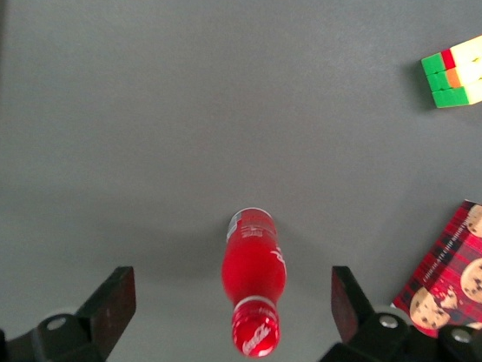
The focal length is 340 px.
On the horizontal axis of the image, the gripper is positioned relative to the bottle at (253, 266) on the left.
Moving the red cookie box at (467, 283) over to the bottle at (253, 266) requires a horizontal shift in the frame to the left.
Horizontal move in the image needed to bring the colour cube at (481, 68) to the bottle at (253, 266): left.
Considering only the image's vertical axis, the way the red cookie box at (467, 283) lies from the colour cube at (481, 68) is down.
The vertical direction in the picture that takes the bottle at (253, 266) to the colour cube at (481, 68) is up.
